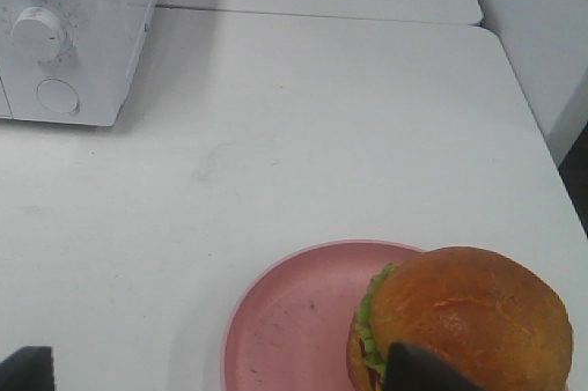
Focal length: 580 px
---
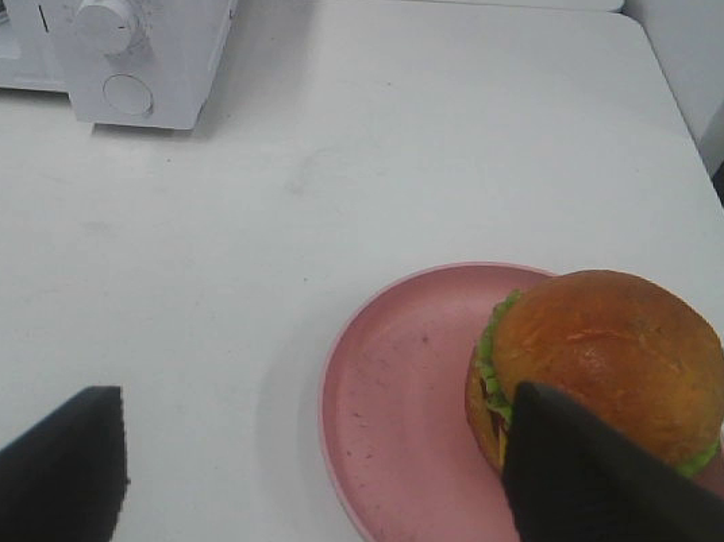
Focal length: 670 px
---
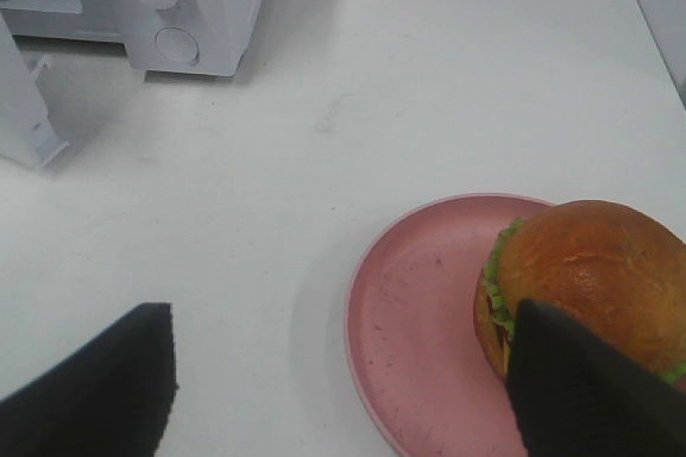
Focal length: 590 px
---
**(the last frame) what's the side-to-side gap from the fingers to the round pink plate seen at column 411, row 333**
2.0 inches right

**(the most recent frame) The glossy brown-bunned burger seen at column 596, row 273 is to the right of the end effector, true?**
yes

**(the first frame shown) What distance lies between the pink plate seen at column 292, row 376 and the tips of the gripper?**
approximately 10.7 inches

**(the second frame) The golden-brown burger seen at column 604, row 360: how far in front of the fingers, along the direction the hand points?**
approximately 6.4 inches

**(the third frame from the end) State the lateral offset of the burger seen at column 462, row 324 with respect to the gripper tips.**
5.1 inches right

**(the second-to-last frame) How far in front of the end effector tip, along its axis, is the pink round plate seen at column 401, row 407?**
approximately 9.0 inches

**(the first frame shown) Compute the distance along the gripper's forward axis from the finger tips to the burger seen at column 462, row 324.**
approximately 6.4 inches

